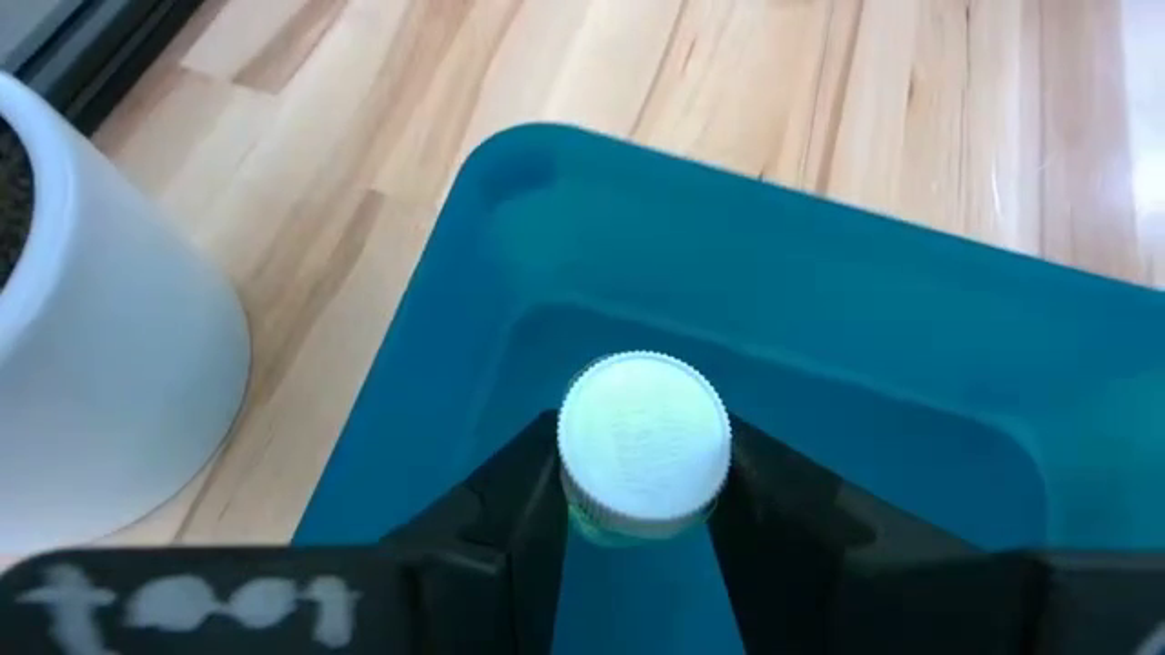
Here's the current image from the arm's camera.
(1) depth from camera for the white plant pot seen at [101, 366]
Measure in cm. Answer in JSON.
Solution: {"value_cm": 11.9}
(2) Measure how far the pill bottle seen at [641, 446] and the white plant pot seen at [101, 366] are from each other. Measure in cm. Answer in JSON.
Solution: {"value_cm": 11.3}
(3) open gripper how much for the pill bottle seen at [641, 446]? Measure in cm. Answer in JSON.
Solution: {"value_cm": 2.6}
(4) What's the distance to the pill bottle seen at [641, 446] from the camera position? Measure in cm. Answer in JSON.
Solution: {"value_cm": 8.6}
